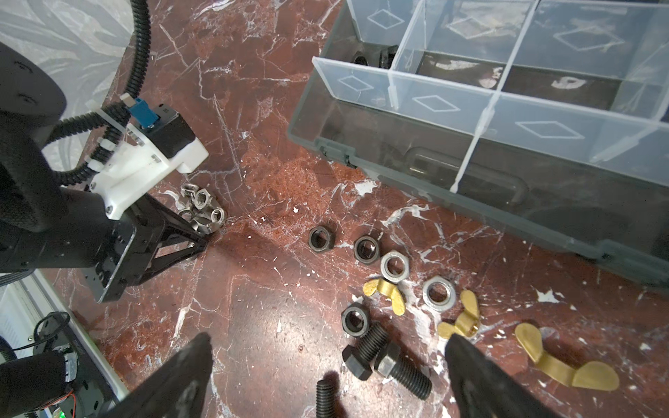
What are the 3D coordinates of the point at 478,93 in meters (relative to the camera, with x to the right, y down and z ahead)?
(0.098, -0.071, 0.152)

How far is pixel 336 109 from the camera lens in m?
0.255

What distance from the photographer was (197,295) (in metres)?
0.288

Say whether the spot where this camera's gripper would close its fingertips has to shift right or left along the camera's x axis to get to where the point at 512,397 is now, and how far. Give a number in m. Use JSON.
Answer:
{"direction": "right", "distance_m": 0.051}

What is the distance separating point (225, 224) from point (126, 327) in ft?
0.681

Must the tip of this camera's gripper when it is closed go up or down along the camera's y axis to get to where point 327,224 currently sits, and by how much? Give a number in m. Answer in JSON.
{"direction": "up", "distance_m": 0.037}

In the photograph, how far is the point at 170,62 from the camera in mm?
393

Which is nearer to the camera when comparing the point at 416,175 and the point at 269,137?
the point at 416,175

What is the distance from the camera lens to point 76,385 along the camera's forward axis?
33.0 cm

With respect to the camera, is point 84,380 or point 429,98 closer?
point 429,98

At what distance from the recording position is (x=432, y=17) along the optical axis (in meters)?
0.191

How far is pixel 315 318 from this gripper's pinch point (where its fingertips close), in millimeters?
143

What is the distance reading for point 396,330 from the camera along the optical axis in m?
0.201

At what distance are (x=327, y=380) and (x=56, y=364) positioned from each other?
0.392 m

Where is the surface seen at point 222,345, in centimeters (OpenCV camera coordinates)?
(-11.5, 14.1, 26.3)

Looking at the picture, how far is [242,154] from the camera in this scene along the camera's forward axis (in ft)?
0.982

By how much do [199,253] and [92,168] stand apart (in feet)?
0.478

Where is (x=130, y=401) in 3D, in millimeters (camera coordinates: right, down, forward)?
(-52, 48, 63)

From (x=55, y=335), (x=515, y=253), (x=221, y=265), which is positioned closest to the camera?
(x=515, y=253)

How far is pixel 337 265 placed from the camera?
22.9 cm

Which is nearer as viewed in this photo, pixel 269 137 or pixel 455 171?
pixel 455 171

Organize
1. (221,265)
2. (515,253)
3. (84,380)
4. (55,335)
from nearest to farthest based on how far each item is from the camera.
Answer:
(515,253) → (221,265) → (84,380) → (55,335)

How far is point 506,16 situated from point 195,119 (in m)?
0.364

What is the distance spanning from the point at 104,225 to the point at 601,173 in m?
0.373

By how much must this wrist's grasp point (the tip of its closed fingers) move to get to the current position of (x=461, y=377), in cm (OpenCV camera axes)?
(4.9, 0.4, -1.1)

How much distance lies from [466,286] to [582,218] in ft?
0.295

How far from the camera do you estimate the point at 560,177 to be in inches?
6.92
